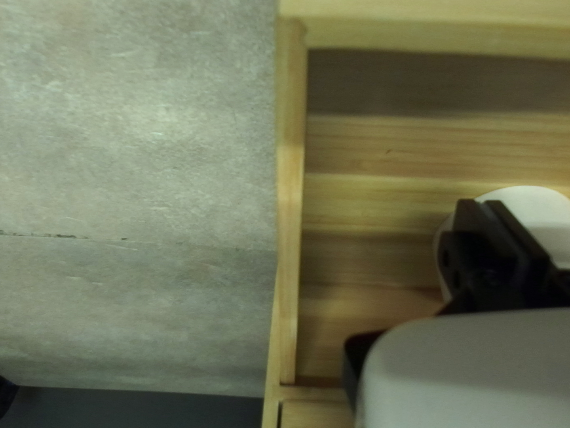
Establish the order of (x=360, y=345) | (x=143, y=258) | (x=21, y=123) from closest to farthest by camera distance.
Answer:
(x=360, y=345), (x=21, y=123), (x=143, y=258)

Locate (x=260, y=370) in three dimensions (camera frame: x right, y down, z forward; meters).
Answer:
(-0.023, 0.153, 0.416)

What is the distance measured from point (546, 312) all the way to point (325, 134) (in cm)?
10.5

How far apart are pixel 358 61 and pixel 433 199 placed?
0.252 ft

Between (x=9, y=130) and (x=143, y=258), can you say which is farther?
(x=143, y=258)

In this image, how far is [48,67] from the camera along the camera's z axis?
16.2cm

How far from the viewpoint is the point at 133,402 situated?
502 millimetres

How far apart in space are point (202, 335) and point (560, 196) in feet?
0.91

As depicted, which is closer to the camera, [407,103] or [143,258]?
[407,103]

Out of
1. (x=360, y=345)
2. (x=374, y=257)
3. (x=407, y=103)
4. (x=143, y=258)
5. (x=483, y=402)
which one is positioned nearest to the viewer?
(x=483, y=402)

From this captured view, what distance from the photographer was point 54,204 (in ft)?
0.75

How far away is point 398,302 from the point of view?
0.23 m

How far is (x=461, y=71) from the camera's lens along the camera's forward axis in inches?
5.52

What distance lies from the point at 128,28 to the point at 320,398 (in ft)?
0.53

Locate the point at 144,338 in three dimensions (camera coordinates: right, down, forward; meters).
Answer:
(-0.120, 0.106, 0.368)

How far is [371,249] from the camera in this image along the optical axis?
0.715 ft

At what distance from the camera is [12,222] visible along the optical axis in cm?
24.3

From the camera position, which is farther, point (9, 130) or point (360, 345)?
point (9, 130)

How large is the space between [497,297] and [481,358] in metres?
0.04

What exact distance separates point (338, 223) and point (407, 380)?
0.448 feet

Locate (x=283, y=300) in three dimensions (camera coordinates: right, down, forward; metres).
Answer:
(0.000, 0.028, 0.137)

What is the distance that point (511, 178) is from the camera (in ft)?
0.57

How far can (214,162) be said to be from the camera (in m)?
0.19
